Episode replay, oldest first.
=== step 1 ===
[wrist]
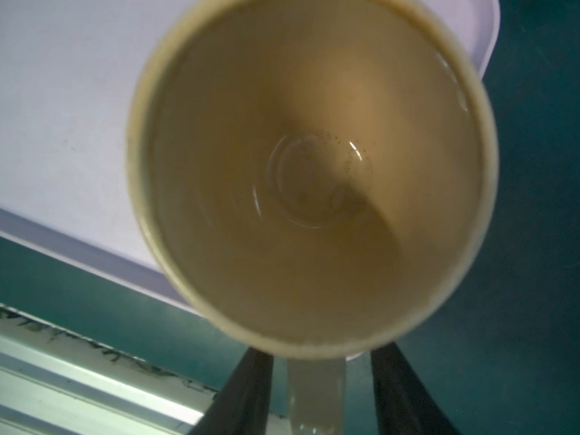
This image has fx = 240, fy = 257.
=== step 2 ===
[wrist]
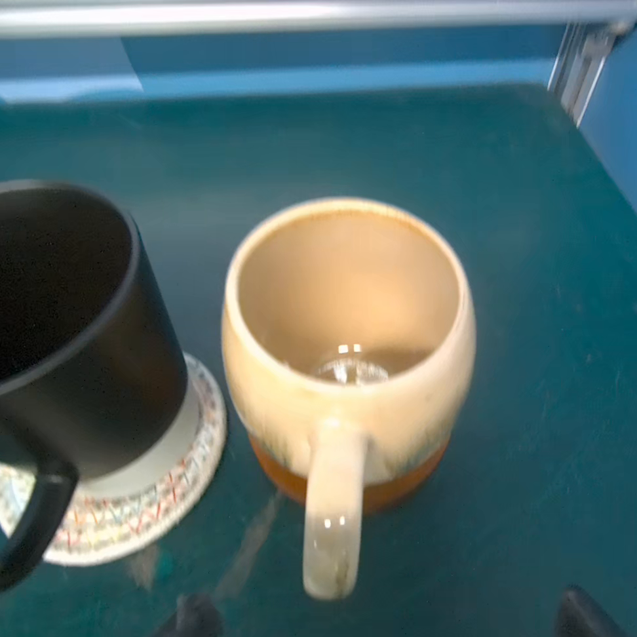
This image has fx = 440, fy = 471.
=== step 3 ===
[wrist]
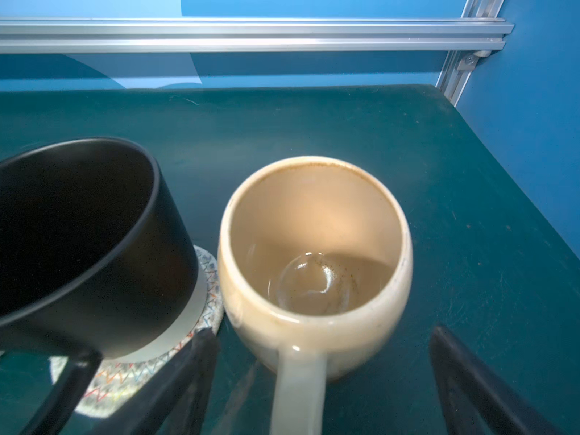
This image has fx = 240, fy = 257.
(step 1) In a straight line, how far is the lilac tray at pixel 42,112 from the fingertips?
7.5 in.

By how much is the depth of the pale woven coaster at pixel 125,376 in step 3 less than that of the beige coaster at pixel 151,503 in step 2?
2.1 in.

